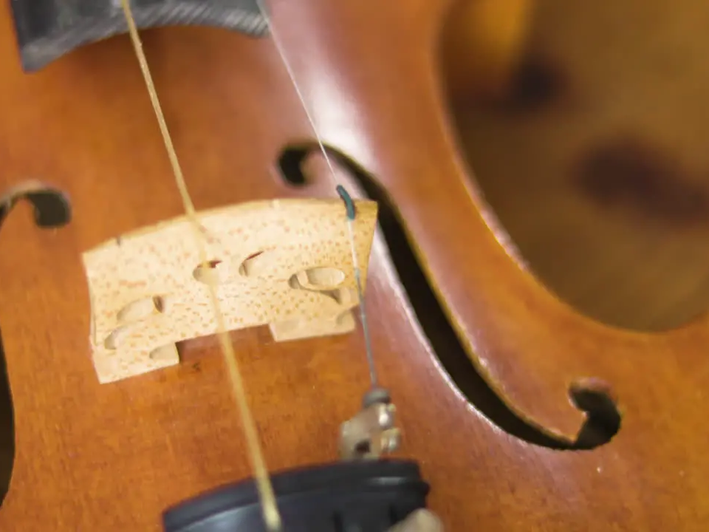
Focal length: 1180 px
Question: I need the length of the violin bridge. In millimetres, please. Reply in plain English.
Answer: 41 mm or so.

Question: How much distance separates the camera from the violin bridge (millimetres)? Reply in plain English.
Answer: Close to 166 mm.

